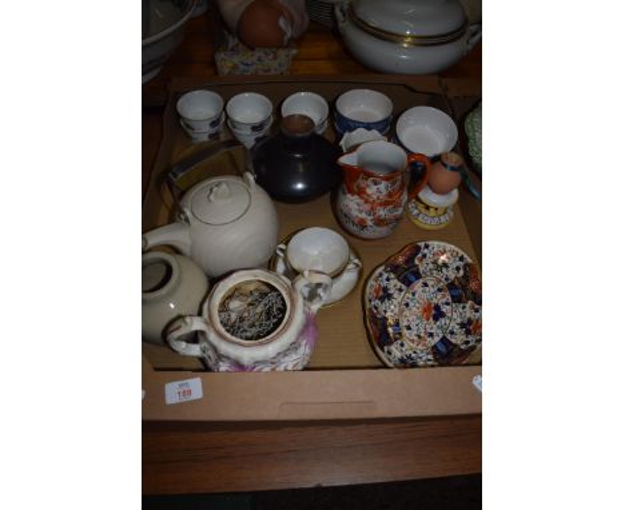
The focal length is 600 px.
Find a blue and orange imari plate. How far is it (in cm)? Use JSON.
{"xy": [425, 307], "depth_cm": 92.1}
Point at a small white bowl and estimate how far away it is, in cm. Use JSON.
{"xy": [426, 131], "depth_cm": 107.0}
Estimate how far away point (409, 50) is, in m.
1.118
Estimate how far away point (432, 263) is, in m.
0.938
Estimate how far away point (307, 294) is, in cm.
73.9
